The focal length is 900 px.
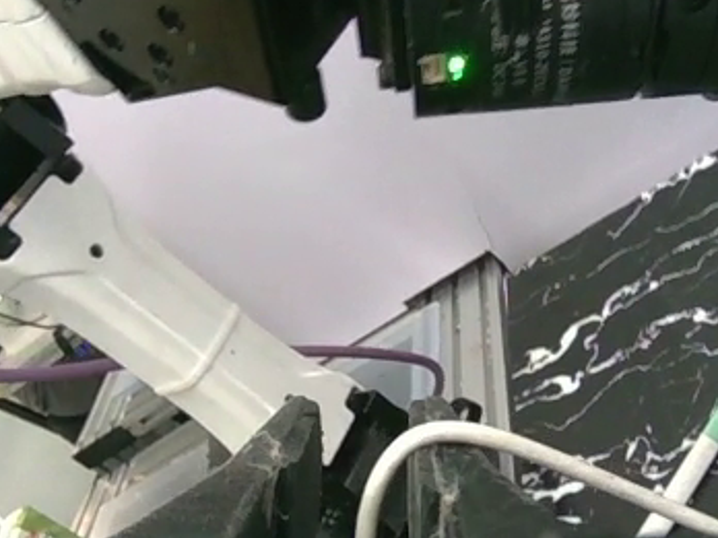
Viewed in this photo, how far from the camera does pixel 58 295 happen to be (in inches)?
16.26

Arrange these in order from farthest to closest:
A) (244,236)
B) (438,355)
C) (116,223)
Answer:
(244,236), (438,355), (116,223)

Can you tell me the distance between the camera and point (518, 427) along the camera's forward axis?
610 millimetres

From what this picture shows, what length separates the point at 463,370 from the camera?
2.314 feet

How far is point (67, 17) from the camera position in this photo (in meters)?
0.221

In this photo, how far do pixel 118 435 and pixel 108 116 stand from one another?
1.558 feet

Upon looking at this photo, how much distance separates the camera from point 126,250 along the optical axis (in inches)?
16.94

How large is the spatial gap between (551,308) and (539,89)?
514mm

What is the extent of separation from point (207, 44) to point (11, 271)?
0.796ft

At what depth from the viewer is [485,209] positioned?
754mm

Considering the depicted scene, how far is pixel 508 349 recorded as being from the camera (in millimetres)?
680

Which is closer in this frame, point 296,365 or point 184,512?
point 184,512

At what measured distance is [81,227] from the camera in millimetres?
418

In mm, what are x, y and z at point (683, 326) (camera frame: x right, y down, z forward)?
(210, 38, 566)

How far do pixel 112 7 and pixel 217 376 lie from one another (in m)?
0.263

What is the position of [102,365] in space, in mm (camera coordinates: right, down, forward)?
(-120, 46, 425)

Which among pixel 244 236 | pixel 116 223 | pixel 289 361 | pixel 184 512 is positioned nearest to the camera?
pixel 184 512

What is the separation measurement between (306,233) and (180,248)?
0.114 meters

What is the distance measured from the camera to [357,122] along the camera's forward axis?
0.715 metres

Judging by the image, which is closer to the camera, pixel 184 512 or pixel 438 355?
pixel 184 512

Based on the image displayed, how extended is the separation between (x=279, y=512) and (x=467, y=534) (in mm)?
23

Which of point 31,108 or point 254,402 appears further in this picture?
point 254,402

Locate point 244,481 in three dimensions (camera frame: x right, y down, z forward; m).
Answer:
(-0.013, 0.024, 0.102)
